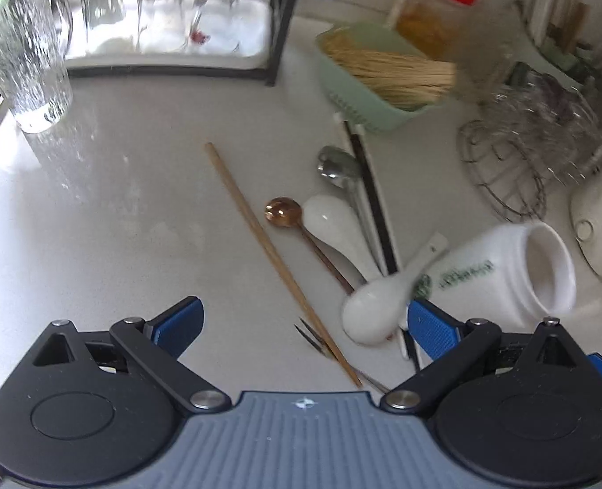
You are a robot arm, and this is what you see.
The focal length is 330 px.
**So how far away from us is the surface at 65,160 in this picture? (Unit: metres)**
approximately 0.260 m

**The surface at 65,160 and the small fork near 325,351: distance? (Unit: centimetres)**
approximately 30.3 cm

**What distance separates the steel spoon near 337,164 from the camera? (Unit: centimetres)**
approximately 32.3 cm

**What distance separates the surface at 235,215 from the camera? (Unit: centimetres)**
approximately 28.7 cm

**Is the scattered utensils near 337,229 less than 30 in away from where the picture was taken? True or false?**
true

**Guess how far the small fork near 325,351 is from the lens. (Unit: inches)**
approximately 10.5 in

